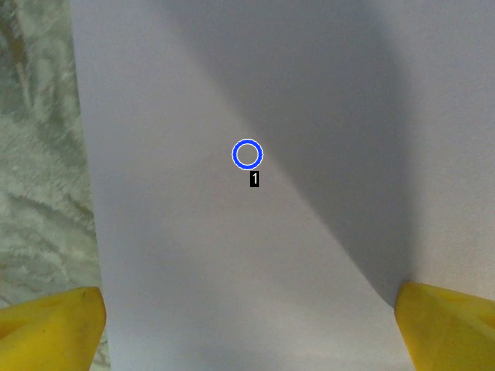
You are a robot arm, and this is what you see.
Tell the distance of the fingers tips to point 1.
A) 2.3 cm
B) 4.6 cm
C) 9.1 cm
B) 4.6 cm
